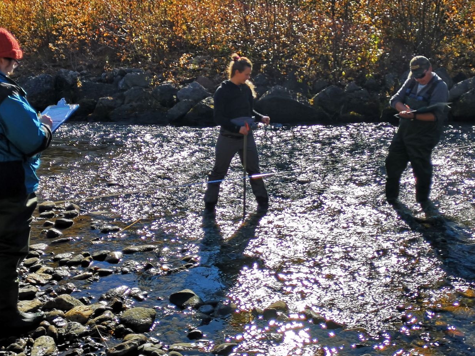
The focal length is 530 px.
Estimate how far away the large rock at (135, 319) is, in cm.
452.0
